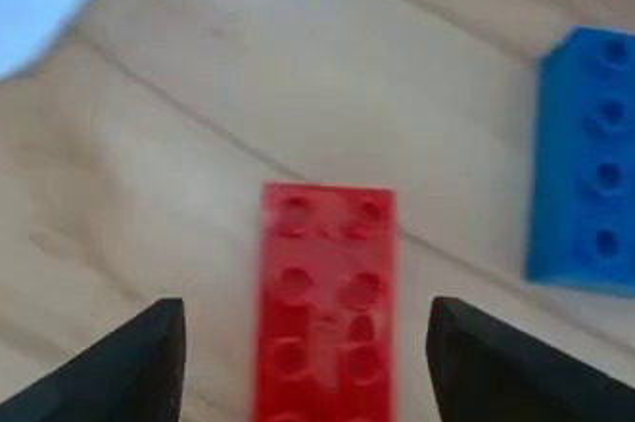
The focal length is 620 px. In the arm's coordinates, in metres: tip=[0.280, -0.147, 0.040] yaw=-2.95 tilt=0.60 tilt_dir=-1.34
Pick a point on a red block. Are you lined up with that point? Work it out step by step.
Red block: pixel (323, 399)
Going straight down, the gripper lands at: (303, 335)
Error right in the picture ≈ 0.004 m
Error up in the picture ≈ -0.014 m
Picture right, in the arm's axes = (cos(yaw), sin(yaw)) = (cos(-2.95), sin(-2.95)) = (-0.982, -0.190)
Picture up, in the arm's axes = (-sin(yaw), cos(yaw)) = (0.190, -0.982)
Move = error right · picture right + error up · picture up = 0.004 · (-0.982, -0.190) + (-0.014) · (0.190, -0.982) = (-0.007, 0.013) m
Target = tip + move = (0.280, -0.147) + (-0.007, 0.013) = (0.273, -0.134) m
Length of the move = √((-0.007)² + 0.013²) = 0.015 m
Lined up (within 0.02 m)? 0.015 < 0.02, so yes
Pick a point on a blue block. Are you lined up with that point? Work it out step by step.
Blue block: pixel (612, 215)
Going straight down, the gripper lands at: (303, 335)
Error right in the picture ≈ 0.074 m
Error up in the picture ≈ 0.027 m
Picture right, in the arm's axes = (cos(yaw), sin(yaw)) = (cos(-2.95), sin(-2.95)) = (-0.982, -0.190)
Picture up, in the arm's axes = (-sin(yaw), cos(yaw)) = (0.190, -0.982)
Move = error right · picture right + error up · picture up = 0.074 · (-0.982, -0.190) + 0.027 · (0.190, -0.982) = (-0.068, -0.041) m
Target = tip + move = (0.280, -0.147) + (-0.068, -0.041) = (0.212, -0.188) m
Length of the move = √((-0.068)² + (-0.041)²) = 0.079 m
Lined up (within 0.02 m)? 0.079 ≥ 0.02, so no
